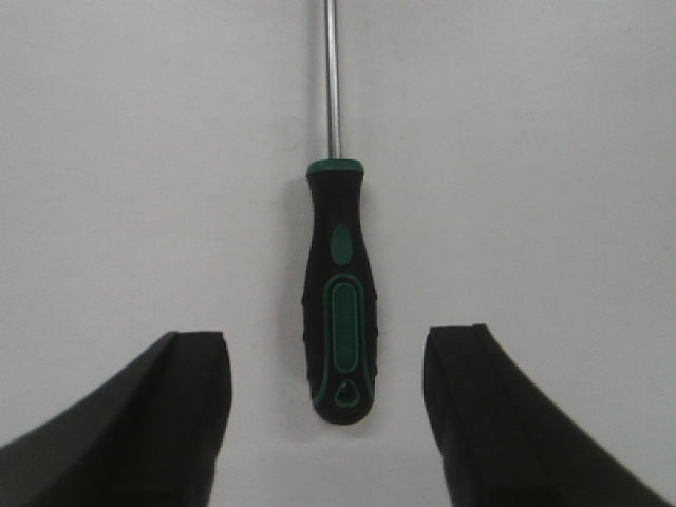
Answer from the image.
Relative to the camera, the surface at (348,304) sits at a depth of 0.210 m.
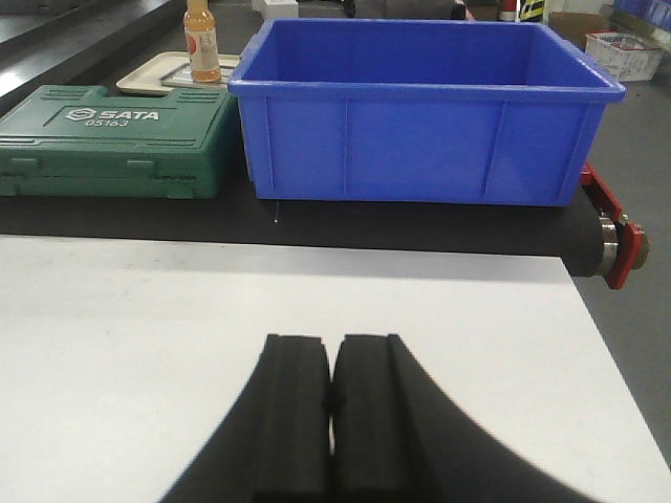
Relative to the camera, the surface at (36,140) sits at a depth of 0.716 m.
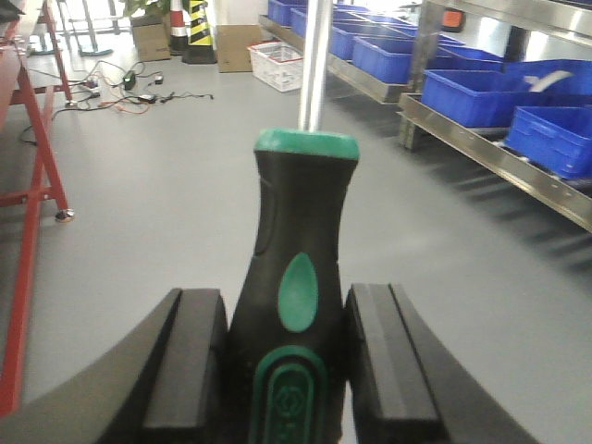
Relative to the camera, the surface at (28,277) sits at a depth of 1.480 m.
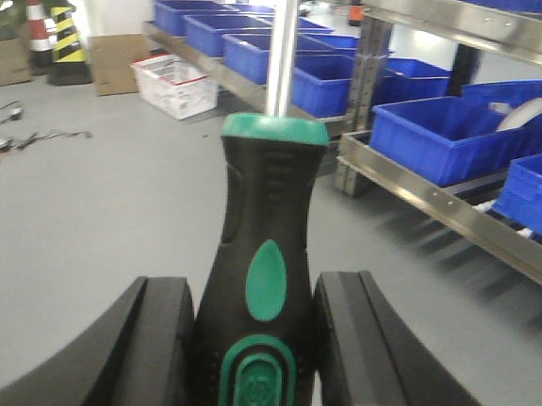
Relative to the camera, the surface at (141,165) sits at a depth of 2.257 m.
